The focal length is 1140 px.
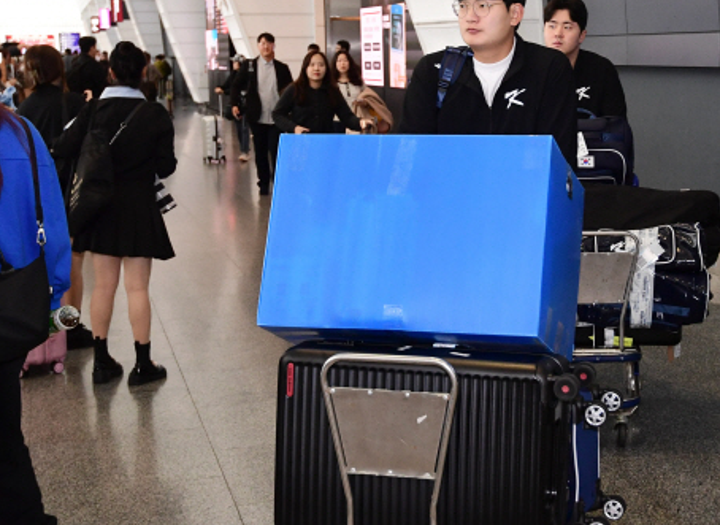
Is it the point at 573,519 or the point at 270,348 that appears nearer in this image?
the point at 573,519

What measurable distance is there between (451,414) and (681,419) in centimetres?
288

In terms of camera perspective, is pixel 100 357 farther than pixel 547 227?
Yes

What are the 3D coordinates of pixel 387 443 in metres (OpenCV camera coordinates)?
(0.06, 0.39, 2.47)

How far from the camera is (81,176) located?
5.54 m

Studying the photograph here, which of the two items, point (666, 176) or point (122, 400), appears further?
point (666, 176)

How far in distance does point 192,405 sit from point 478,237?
3.12 meters

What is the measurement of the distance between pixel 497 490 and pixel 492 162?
72 centimetres

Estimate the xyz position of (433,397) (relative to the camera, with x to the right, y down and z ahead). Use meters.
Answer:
(0.16, 0.29, 2.43)

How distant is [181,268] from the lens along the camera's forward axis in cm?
898

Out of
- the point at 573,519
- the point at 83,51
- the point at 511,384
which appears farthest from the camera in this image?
the point at 83,51

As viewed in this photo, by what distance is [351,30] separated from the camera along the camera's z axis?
19592mm

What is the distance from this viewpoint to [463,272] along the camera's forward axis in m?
2.51

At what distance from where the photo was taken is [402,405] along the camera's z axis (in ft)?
8.06

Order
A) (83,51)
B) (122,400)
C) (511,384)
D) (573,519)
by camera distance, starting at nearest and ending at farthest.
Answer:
(511,384), (573,519), (122,400), (83,51)

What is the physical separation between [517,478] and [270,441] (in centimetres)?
245

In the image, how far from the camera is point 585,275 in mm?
4594

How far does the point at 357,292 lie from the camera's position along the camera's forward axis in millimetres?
2554

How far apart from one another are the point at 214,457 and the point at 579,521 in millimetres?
1905

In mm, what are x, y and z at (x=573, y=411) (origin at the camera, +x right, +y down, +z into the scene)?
(489, 342, 2611)

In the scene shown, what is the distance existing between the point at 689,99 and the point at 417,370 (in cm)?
610

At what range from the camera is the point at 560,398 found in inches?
95.2

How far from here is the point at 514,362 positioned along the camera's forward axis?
2453mm
